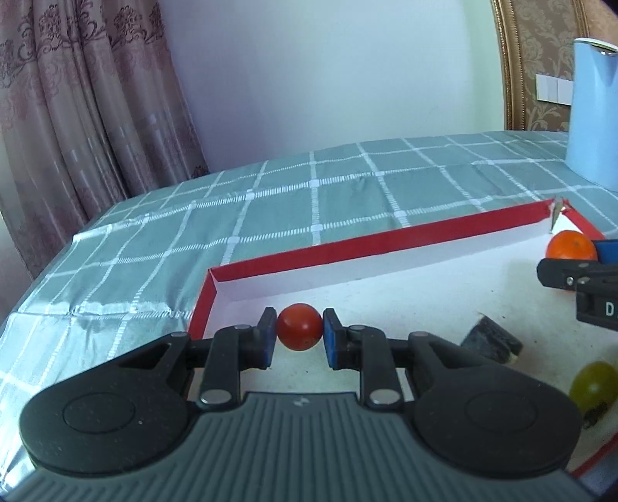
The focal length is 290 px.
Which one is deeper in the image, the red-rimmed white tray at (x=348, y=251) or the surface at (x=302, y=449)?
the red-rimmed white tray at (x=348, y=251)
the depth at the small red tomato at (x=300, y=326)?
0.132 m
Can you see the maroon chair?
no
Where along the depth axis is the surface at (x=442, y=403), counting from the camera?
0.054 m
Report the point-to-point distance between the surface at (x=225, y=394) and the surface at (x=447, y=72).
1.070 m
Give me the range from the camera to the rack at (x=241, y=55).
not visible
